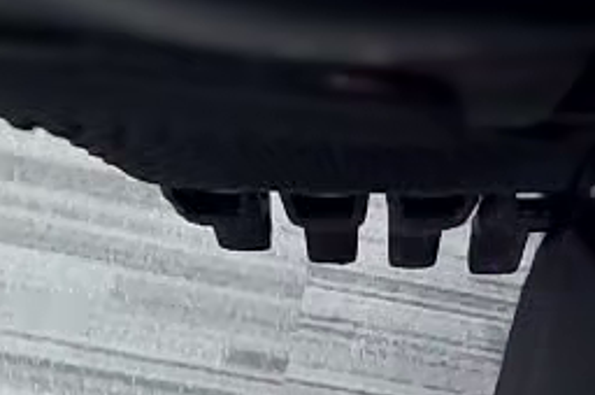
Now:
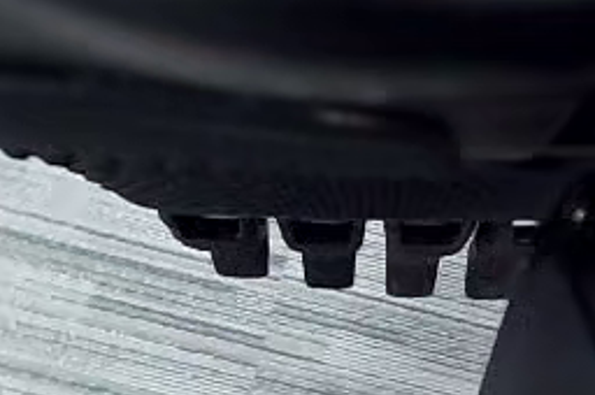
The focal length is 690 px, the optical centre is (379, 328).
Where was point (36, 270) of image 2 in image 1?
[18, 390]
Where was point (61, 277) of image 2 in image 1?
out of view
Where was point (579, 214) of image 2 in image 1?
on the gripper
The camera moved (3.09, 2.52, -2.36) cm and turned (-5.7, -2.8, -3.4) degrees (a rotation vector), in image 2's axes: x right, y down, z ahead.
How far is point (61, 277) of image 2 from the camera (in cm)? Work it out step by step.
In image 1: out of view, so can't triangulate
Depth by eye ≈ 55.4 cm
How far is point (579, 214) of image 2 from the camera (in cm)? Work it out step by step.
In image 1: it moves with the camera, so can't triangulate
Depth by eye ≈ 6.8 cm
